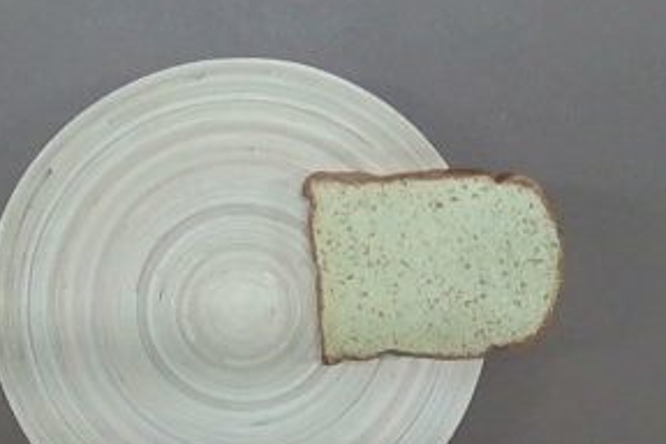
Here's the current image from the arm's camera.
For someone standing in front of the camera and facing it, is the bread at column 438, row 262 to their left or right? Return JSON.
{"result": "left"}
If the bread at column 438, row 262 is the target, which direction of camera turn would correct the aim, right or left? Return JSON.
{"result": "right"}
